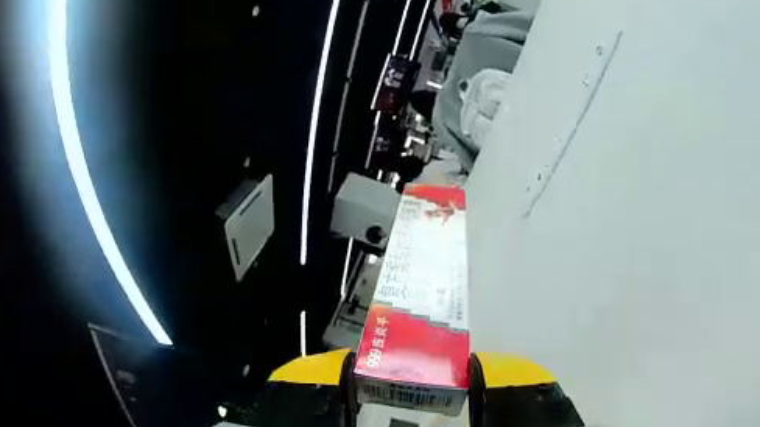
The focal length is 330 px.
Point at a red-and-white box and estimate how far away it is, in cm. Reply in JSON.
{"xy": [413, 357], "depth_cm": 10.6}
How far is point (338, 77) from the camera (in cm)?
431.7
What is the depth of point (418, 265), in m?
0.148
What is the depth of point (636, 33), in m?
0.251
